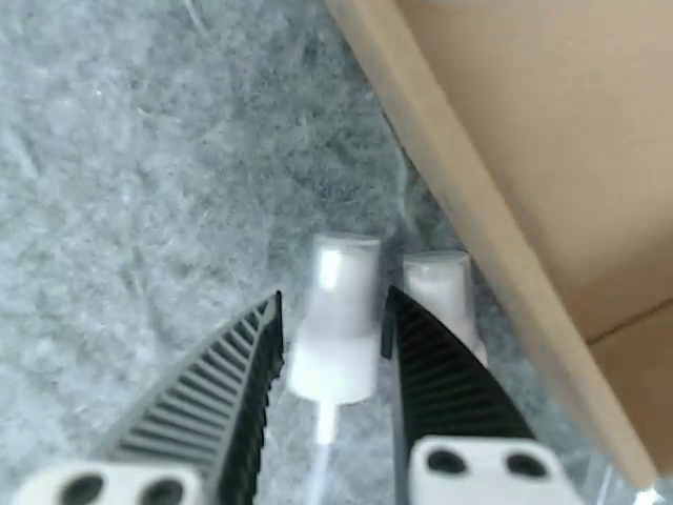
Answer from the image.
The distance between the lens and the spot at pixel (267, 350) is 11.4 centimeters.
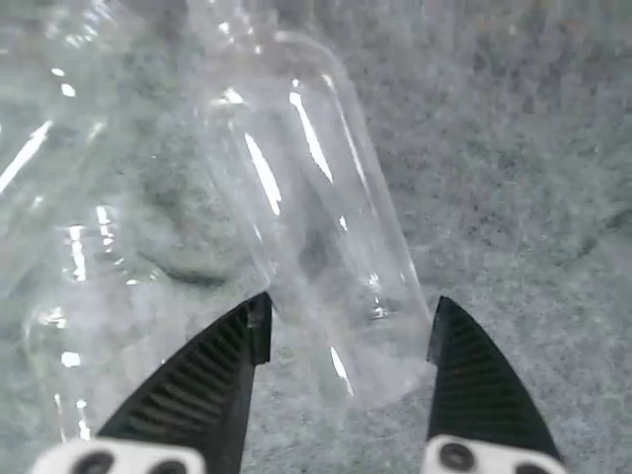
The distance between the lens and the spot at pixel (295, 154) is 14.0 centimeters.
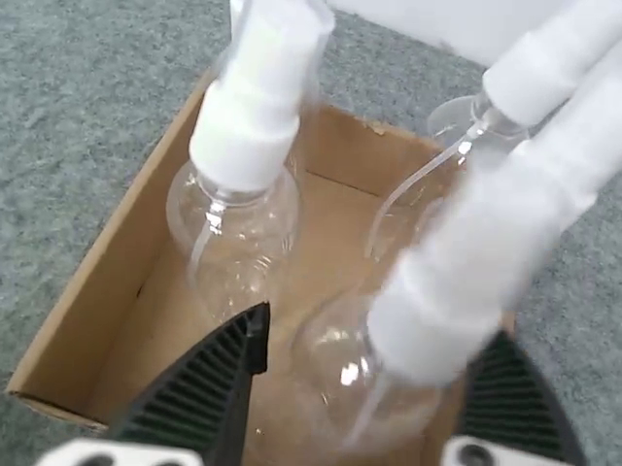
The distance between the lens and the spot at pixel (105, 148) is 23.4 centimeters.
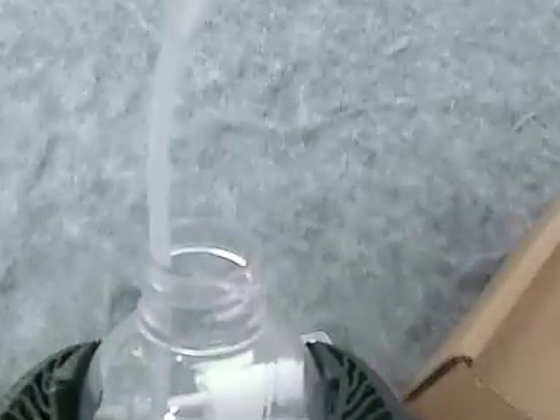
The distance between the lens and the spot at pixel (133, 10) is 28.5 centimeters.
